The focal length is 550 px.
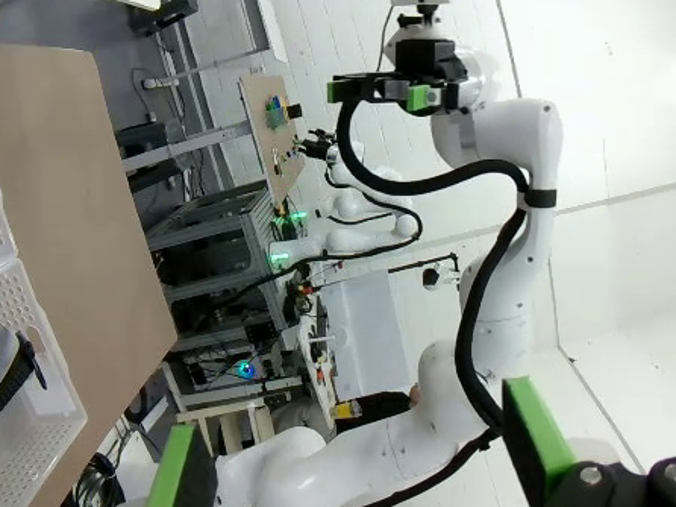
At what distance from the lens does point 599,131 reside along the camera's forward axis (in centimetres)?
352.2

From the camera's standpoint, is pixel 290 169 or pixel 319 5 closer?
pixel 290 169

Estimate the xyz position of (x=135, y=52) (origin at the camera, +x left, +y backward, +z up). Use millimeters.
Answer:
(1275, -3155, 1266)

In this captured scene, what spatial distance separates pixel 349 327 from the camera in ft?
8.630

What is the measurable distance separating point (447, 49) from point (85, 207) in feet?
1.992

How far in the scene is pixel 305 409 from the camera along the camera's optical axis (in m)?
3.061

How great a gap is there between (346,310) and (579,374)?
2087 mm

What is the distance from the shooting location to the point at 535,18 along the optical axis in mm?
3332

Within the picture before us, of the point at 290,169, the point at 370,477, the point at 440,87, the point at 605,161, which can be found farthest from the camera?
the point at 605,161

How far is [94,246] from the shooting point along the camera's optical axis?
2.748 feet

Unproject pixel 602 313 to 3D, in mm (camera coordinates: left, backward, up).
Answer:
(-2060, -3936, -465)

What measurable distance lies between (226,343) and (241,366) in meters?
0.149

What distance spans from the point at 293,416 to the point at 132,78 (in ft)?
7.341

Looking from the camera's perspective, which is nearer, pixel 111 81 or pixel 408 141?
pixel 111 81

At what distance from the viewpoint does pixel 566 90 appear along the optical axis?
346.5cm

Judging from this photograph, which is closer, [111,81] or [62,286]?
[62,286]

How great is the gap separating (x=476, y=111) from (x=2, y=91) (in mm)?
652

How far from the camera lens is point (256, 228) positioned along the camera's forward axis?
2.315 m

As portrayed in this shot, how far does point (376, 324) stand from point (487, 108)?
1.997 m

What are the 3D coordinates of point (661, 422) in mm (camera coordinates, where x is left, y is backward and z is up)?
(-1952, -2815, -1018)

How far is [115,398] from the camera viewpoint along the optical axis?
31.51 inches

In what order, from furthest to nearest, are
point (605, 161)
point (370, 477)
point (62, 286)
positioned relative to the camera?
1. point (605, 161)
2. point (370, 477)
3. point (62, 286)

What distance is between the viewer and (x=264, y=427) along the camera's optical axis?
9.713 ft
